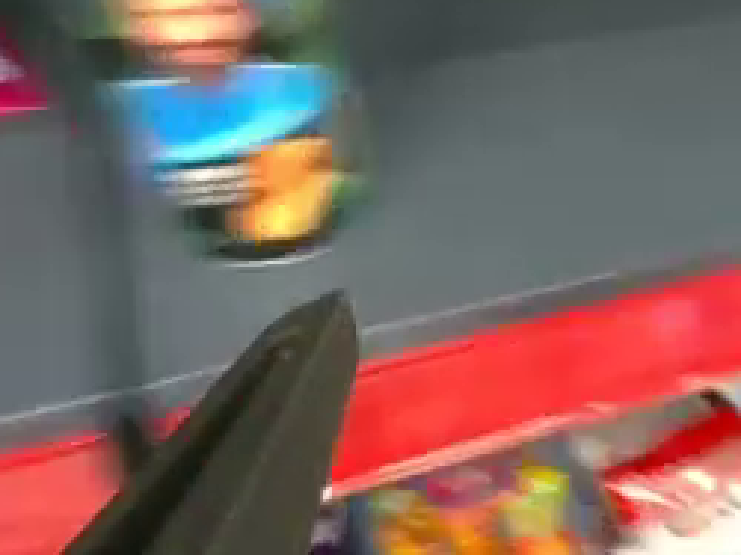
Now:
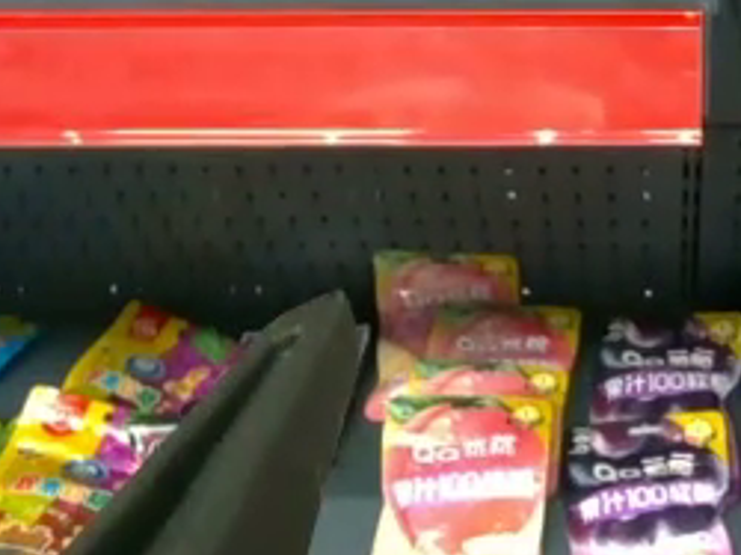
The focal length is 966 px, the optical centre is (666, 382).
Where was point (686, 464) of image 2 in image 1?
out of view
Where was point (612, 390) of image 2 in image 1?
out of view
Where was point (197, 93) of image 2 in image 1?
out of view
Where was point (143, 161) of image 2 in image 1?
out of view
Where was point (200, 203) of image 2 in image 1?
out of view
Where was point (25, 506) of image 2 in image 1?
out of view
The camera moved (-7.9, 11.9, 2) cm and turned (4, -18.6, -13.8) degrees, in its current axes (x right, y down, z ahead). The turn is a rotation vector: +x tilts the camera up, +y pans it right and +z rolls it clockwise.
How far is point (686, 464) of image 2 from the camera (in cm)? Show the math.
Same point in image 1: out of view, so can't triangulate
Depth ~ 65.6 cm
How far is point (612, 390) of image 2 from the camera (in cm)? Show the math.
Same point in image 1: out of view, so can't triangulate
Depth ~ 70.1 cm
